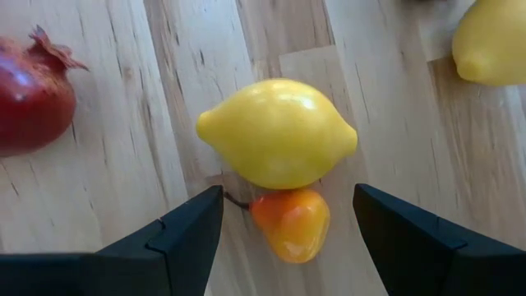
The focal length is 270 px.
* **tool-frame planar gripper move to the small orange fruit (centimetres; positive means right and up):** [-0.2, -1.0]
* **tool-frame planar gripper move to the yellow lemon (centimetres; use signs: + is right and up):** [-0.8, +2.6]
